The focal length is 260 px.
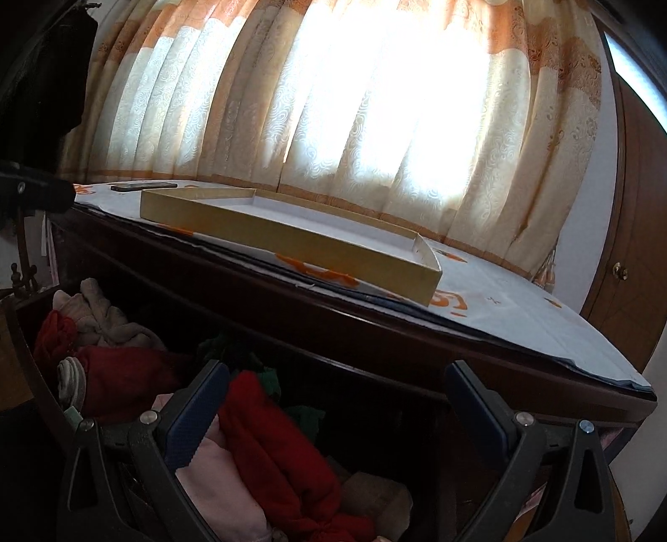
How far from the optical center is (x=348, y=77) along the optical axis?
60.1 centimetres

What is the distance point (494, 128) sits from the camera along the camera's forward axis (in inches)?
23.05

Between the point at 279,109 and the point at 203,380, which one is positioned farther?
the point at 279,109

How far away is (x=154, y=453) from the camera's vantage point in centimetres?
4.4

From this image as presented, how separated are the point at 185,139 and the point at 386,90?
2.252ft

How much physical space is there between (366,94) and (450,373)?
74.9 centimetres

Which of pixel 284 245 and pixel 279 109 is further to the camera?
pixel 279 109

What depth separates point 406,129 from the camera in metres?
0.633

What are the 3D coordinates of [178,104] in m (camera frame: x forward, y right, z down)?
(0.681, -0.566, -0.623)

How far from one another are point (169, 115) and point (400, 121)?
31.91 inches

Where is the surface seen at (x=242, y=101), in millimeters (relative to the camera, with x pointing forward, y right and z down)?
(653, -283, -532)

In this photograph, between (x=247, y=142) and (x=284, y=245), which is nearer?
(x=284, y=245)

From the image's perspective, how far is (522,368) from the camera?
5.00 inches

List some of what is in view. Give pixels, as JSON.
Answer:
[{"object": "red garment", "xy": [274, 452]}]

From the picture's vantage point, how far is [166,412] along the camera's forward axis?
6.3cm

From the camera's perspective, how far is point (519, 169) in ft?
2.008

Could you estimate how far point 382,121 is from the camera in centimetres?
63.4

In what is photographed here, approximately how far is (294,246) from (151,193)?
6.88 inches
